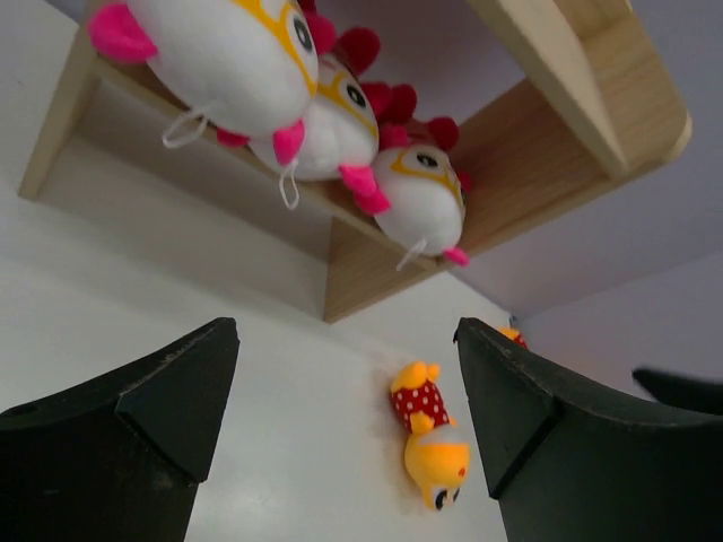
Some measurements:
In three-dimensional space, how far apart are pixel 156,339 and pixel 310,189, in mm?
236
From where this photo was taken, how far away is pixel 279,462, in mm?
513
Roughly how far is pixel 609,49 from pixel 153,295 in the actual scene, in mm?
540
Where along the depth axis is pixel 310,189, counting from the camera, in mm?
403
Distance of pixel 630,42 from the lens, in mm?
422
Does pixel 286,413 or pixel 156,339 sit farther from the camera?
pixel 286,413
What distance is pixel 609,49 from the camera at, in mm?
435
